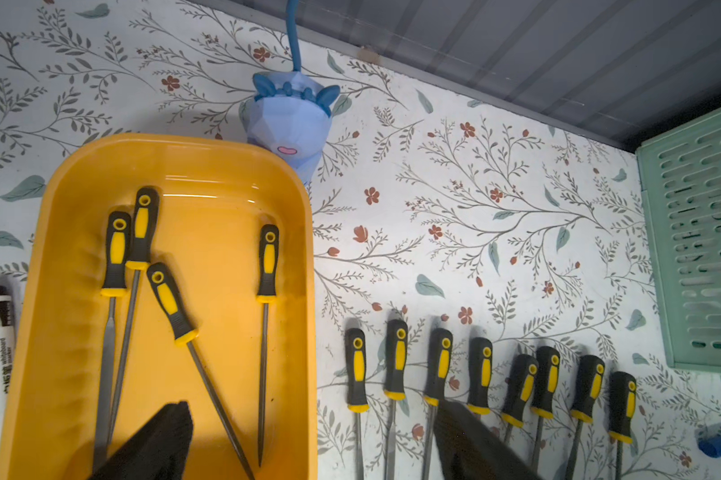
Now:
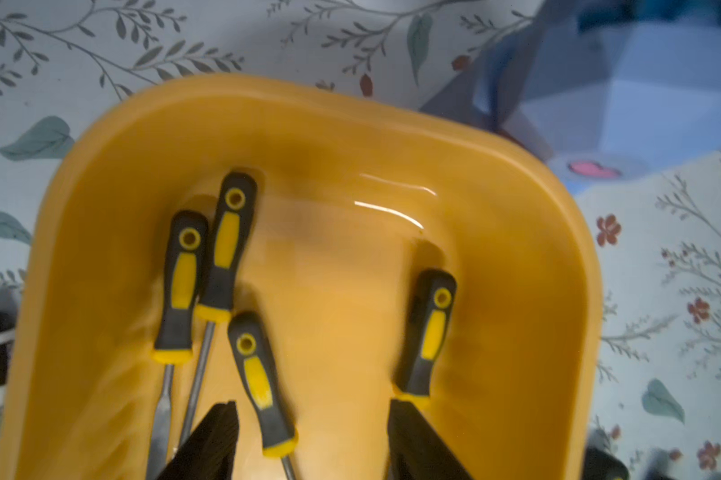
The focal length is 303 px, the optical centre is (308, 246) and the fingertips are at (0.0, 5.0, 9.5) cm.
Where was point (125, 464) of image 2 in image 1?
[86, 369]
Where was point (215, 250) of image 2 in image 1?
[135, 229]
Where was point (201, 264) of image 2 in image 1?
[127, 238]
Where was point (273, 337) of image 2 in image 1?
[177, 277]
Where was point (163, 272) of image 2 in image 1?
[105, 244]
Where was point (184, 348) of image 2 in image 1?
[121, 287]
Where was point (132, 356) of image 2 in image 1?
[89, 299]
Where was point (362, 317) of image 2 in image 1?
[232, 258]
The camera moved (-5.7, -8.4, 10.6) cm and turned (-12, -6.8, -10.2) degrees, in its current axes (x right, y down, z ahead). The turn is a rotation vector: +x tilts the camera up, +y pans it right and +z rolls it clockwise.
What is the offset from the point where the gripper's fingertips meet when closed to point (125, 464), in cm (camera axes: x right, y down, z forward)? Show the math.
Same point in image 1: (86, 369)
Lens distortion: small
Corrected for the turn = (86, 369) rotated by (12, 6.8, 10.2) degrees = (135, 261)
Parallax in y = 261 - 464 = -203 px
Pixels from centre = 261 - 246 = 15 px
Depth = (focal length * move down - pixels from centre * move ahead) / parallax = (303 * (-8.4) - 15 * 10.6) / (-203) = (-2545.2 - 159) / (-203) = -2704.2 / (-203) = 13.3 cm
Right of the camera: about -8.1 cm
Down from the camera: about 9.0 cm
Offset = (right, down, depth) - fingertips = (-8.1, 9.0, 13.3) - (0.0, 5.0, 9.5) = (-8.1, 4.0, 3.8) cm
Is that point where the fingertips would close? no
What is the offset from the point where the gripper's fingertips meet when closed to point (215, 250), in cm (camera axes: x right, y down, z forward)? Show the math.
Same point in image 1: (135, 229)
Lens distortion: small
Corrected for the turn = (135, 229) rotated by (12, 6.8, 10.2) degrees = (185, 139)
Parallax in y = 139 - 250 = -111 px
Pixels from centre = 139 - 246 = -107 px
Depth = (focal length * move down - pixels from centre * move ahead) / parallax = (303 * (-8.4) - (-107) * 10.6) / (-111) = (-2545.2 - (-1134.2)) / (-111) = -1411 / (-111) = 12.7 cm
Right of the camera = (x - centre x) * depth / focal length = (215 - 308) * 12.7 / 303 = -3.9 cm
Down from the camera = (y - centre y) * depth / focal length = (250 - 246) * 12.7 / 303 = 0.2 cm
Offset = (right, down, depth) - fingertips = (-3.9, 0.2, 12.7) - (0.0, 5.0, 9.5) = (-3.9, -4.8, 3.2) cm
Is that point where the fingertips would close? no
